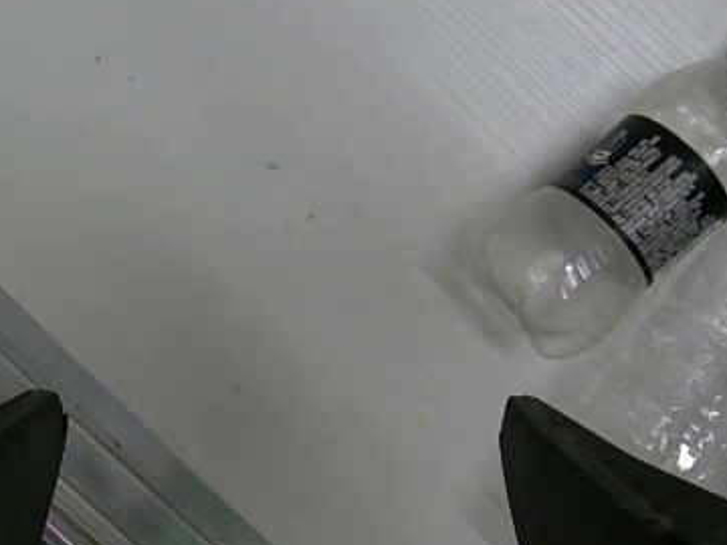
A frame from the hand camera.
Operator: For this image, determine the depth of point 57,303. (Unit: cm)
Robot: 37.2 centimetres
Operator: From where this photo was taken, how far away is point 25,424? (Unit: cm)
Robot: 12.8 centimetres
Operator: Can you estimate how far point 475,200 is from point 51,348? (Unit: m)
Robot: 0.213 metres
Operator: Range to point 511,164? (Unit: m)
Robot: 0.354 metres
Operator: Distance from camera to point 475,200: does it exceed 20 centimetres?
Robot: Yes
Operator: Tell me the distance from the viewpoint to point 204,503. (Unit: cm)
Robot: 38.2 centimetres
